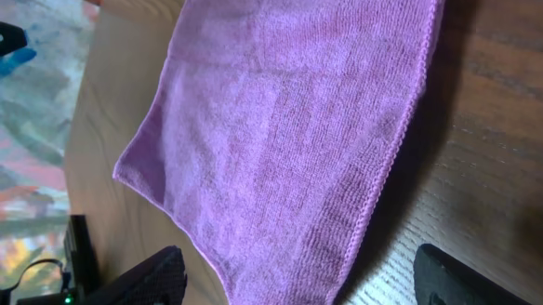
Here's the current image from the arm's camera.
approach-axis distance from the fingertips to the cloth at (289,132)	11.1 centimetres.
lateral move to align with the cloth at (289,132)	0.4 centimetres to the left.
